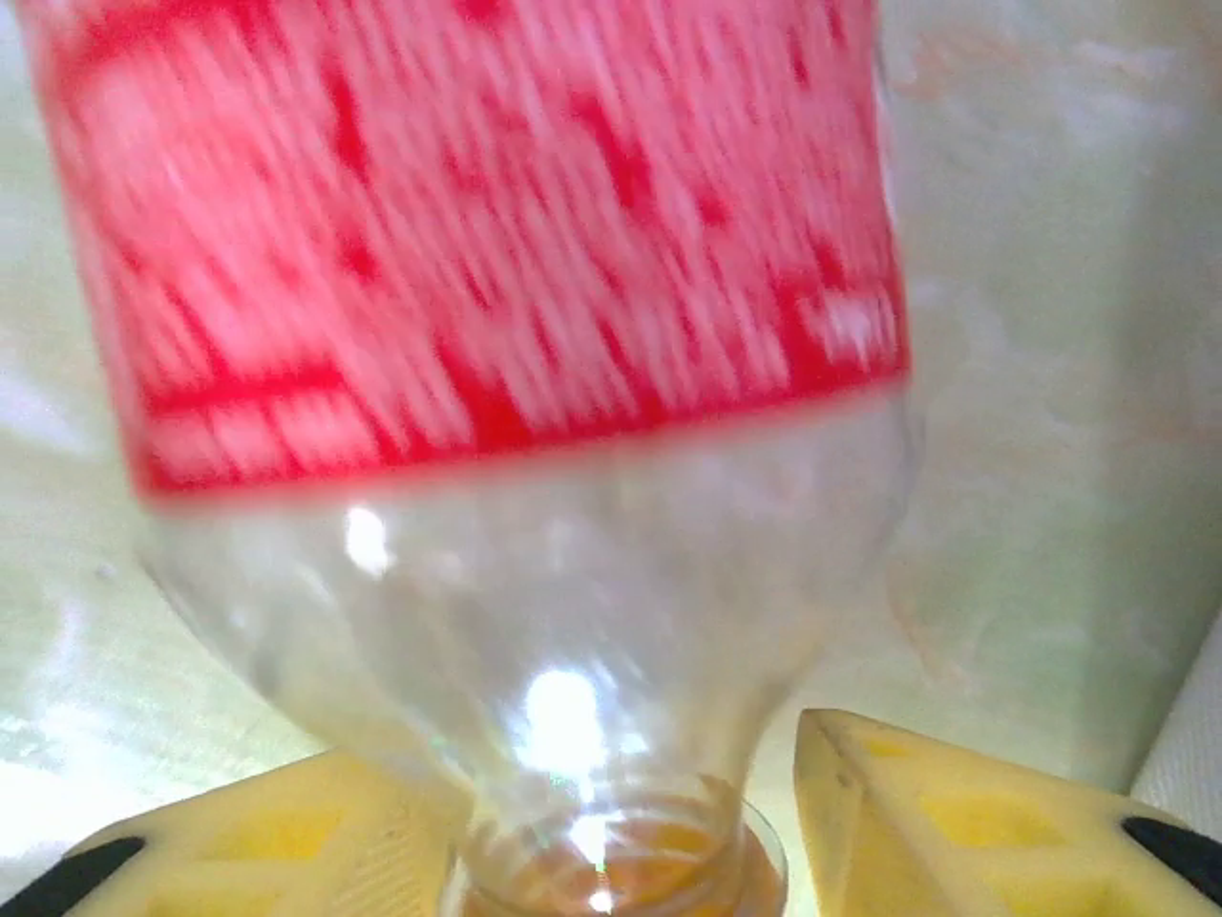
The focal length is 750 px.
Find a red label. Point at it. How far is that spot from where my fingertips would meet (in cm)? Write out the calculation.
Where the fingertips would meet: pixel (630, 751), depth: about 9.3 cm
Red label: pixel (388, 234), depth: about 9.0 cm
Forward = object depth - fingertip depth = 9.0 - 9.3 = -0.3 cm
Right of the fingertips: about -2.9 cm
Down from the fingertips: about -6.4 cm
Total distance = sqrt(forward^2 + right^2 + down^2) = sqrt((-0.3)^2 + (-2.9)^2 + (-6.4)^2) = 7.0 cm
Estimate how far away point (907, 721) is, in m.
0.109
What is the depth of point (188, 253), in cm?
8.9
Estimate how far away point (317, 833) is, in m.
0.071
